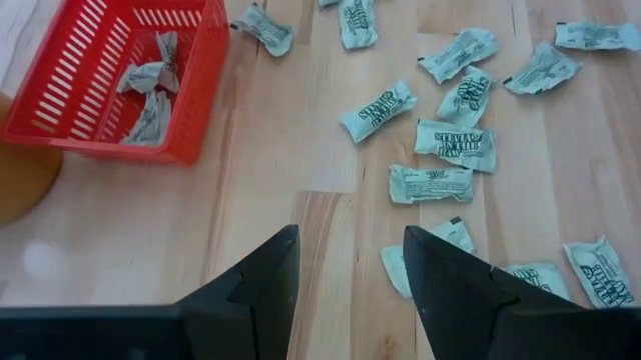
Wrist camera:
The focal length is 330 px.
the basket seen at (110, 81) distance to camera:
26.4 cm
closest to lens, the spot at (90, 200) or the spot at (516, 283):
The spot at (516, 283)
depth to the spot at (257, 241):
22.1 cm
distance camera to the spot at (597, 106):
23.1 cm
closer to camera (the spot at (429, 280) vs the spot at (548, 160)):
The spot at (429, 280)
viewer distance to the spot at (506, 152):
22.6 cm
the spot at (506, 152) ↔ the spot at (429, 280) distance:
17.9 cm
